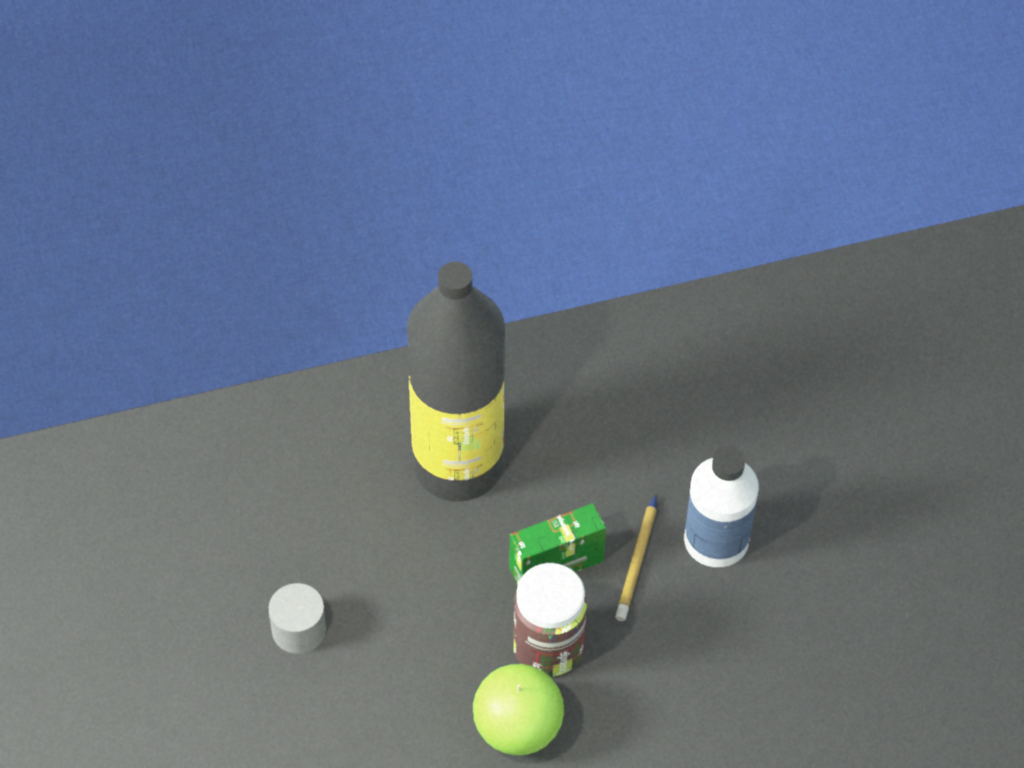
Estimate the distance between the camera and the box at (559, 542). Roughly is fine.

Seen from the camera, the box at (559, 542) lies at a depth of 230 centimeters.

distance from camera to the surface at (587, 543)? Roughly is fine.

In this image, the depth of the surface at (587, 543) is roughly 232 centimeters.

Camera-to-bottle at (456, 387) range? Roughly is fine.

From where the picture was taken, the bottle at (456, 387) is about 224 centimeters away.

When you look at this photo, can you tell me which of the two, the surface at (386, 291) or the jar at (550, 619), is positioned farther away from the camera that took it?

Looking at the surface at (386, 291) and the jar at (550, 619), the one further back is the surface at (386, 291).

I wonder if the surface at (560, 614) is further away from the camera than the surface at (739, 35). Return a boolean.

False

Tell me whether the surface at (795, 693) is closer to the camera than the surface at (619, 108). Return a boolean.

True

